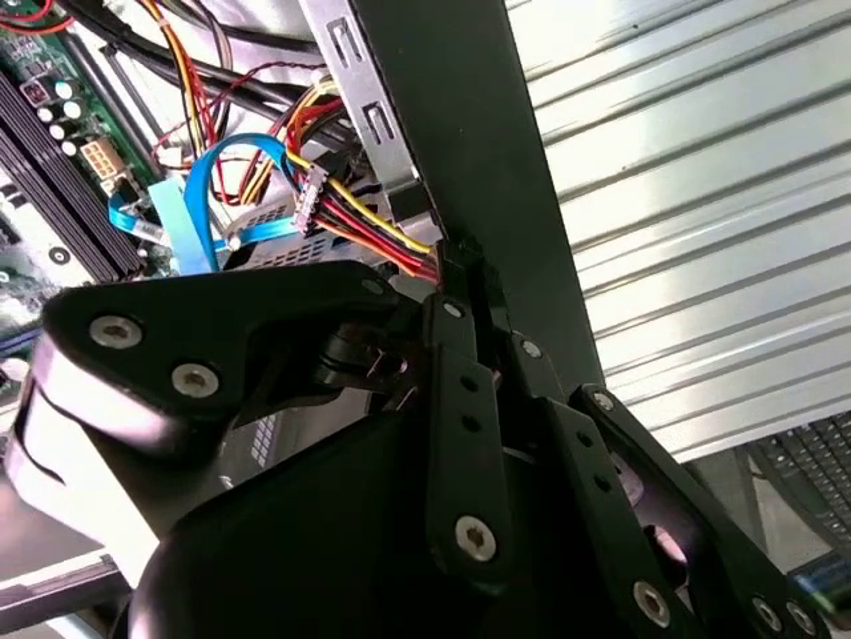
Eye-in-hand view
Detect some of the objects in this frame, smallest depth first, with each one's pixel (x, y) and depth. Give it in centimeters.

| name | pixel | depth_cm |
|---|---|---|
| blue flat cable | [198, 184] | 14.4 |
| black cable | [108, 25] | 22.3 |
| blue flat cable | [126, 222] | 26.4 |
| green circuit board | [36, 64] | 26.6 |
| black cable | [79, 52] | 27.1 |
| black cable | [221, 115] | 27.1 |
| black cable | [109, 52] | 27.2 |
| black cable | [283, 43] | 27.7 |
| black RAM module | [76, 211] | 30.4 |
| black keyboard | [809, 466] | 56.3 |

